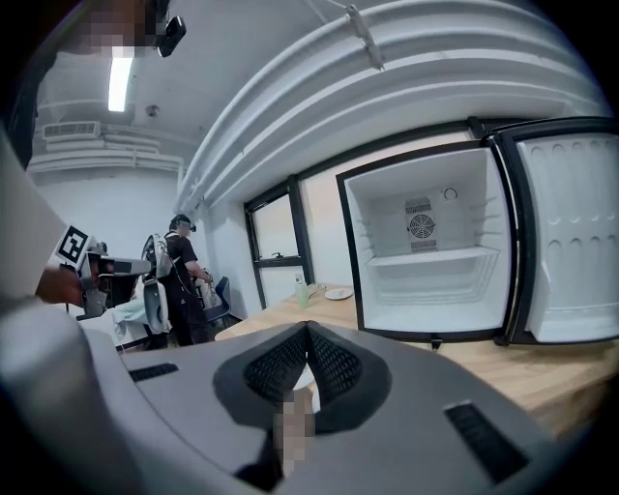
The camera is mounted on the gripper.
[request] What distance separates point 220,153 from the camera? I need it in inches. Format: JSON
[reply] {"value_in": 43.4}
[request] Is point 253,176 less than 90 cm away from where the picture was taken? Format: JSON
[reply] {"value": false}
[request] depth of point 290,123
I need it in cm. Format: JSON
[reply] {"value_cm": 90.8}
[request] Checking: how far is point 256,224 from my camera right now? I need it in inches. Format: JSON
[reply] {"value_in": 75.4}
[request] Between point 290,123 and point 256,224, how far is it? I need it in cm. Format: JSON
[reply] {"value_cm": 131.8}
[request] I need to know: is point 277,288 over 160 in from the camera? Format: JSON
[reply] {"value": false}
